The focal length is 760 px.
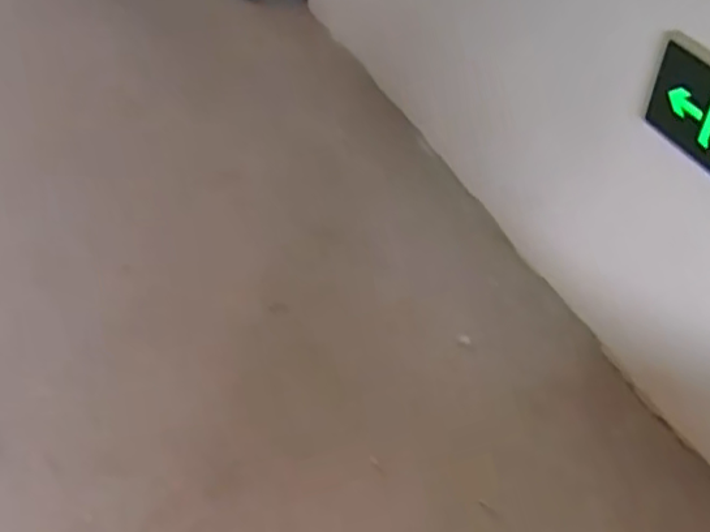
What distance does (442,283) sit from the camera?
5.237ft

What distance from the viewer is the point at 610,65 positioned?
163.3 centimetres

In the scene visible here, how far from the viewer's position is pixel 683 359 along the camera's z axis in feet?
4.344

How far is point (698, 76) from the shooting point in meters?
0.981

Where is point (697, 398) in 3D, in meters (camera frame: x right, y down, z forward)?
(0.604, 0.234, 1.301)

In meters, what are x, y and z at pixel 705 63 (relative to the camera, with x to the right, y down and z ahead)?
(0.458, -0.265, 0.950)

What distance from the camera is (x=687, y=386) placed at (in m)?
1.318

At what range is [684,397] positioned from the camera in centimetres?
132.4

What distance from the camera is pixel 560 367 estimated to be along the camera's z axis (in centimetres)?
137.9

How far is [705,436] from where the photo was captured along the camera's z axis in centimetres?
129.3

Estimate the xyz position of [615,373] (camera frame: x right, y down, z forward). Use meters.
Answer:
(0.470, 0.195, 1.342)

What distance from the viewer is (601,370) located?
53.28 inches
